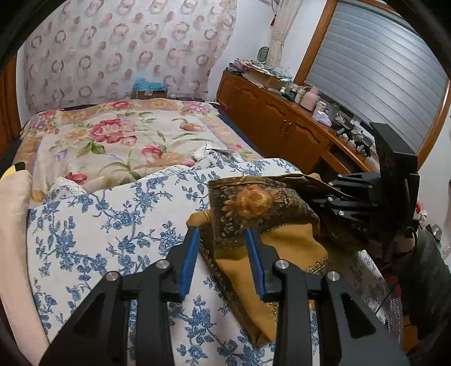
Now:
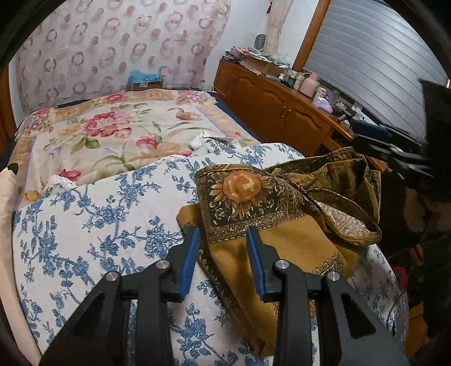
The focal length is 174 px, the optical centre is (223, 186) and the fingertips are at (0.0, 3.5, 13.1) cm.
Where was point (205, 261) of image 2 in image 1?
[211, 260]
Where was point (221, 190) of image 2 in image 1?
[233, 206]
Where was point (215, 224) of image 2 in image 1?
[223, 236]
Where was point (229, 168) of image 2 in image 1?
[243, 181]
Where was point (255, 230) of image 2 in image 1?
[255, 232]
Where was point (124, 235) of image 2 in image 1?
[140, 236]
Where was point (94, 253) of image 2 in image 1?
[112, 251]
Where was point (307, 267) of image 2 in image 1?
[303, 266]
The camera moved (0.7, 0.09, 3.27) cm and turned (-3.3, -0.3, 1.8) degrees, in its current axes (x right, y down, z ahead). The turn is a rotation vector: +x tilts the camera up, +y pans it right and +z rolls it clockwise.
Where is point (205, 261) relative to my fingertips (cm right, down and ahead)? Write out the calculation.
In image 1: (211, 260)
Lens distortion: small
Corrected for the turn = (211, 260) rotated by (3.3, 0.3, -1.8) degrees = (214, 249)
Shift in y = 249 − 261 = -12 px
Pixels from centre = 249 − 186 = 63 px
Depth = (focal length × move down − pixels from centre × move ahead) / shift = (174 × 0.09 − 63 × 3.27) / (-12) = (15.66 − 206.01) / (-12) = -190.35 / (-12) = 15.9 cm
Right of the camera ≈ -1.8 cm
Down from the camera ≈ 7.3 cm
From the fingertips = (right, down, depth) − fingertips = (-1.8, 7.3, 15.9) − (0.0, 3.5, 13.1) = (-1.8, 3.8, 2.8) cm
Between the fingers? no
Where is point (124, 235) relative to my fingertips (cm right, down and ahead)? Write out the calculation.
In image 1: (140, 236)
Lens distortion: too large to triangulate
Estimated depth ≈ 15.0 cm
Right of the camera ≈ -10.1 cm
Down from the camera ≈ 4.9 cm
From the fingertips = (right, down, depth) − fingertips = (-10.1, 4.9, 15.0) − (0.0, 3.5, 13.1) = (-10.1, 1.4, 1.9) cm
Between the fingers? no
